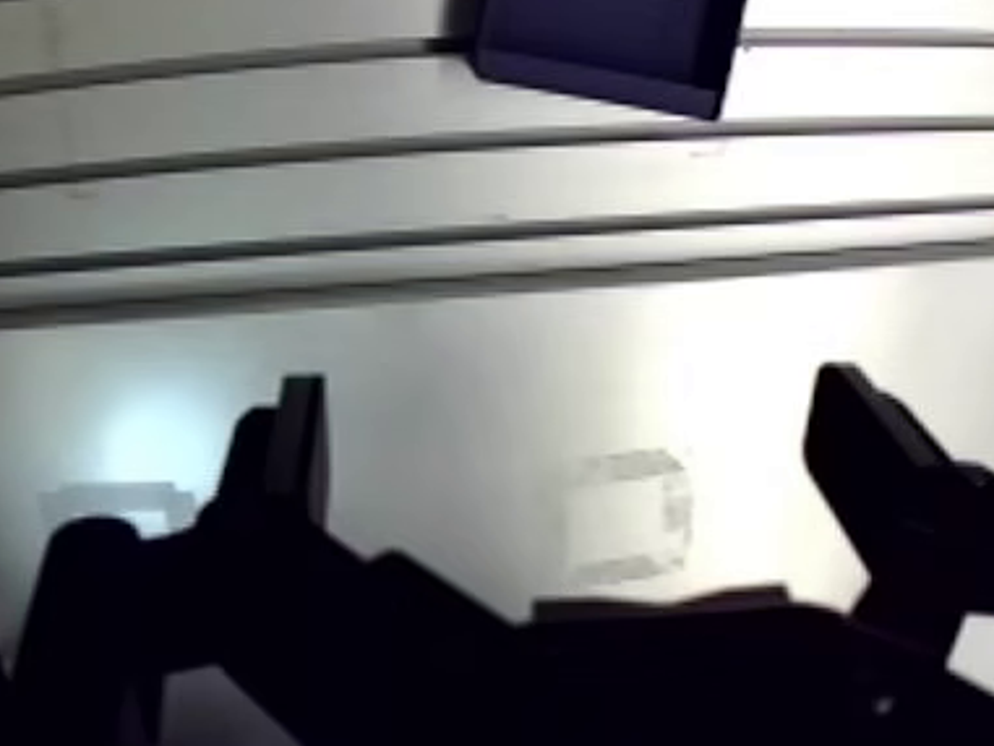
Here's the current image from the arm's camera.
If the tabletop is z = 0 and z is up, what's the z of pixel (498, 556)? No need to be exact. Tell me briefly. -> Relative to the tabletop, the height of pixel (498, 556) is 0.00 metres.
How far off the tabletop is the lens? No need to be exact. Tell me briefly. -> The lens's height over the tabletop is 0.49 metres.
